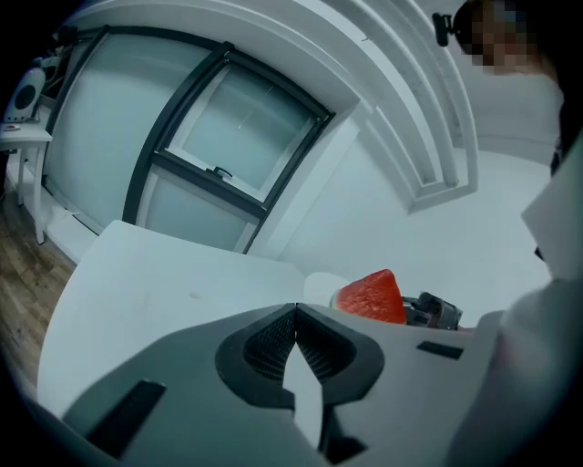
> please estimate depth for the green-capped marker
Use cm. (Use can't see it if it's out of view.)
can't see it
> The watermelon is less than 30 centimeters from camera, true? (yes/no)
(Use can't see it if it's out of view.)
Yes.
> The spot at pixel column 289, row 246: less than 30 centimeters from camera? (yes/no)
No.
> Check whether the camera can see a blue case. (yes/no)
No.
